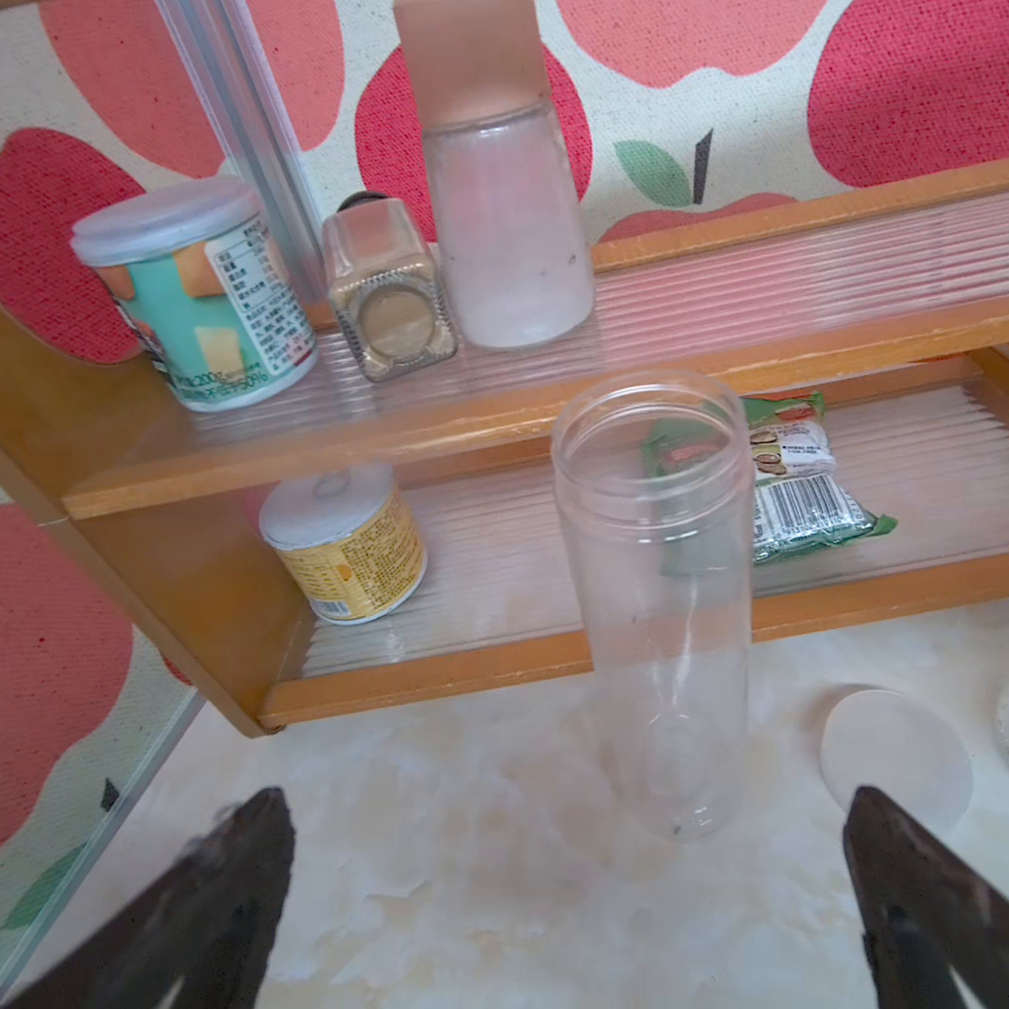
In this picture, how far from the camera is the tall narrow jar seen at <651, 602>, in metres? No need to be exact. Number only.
0.15
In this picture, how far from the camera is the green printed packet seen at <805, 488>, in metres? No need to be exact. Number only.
0.30
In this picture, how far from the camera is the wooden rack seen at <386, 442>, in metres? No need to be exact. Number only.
0.20
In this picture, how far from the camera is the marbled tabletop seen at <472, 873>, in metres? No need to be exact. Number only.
0.24
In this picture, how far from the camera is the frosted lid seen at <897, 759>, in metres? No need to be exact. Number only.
0.24
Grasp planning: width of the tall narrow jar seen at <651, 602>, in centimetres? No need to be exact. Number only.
5
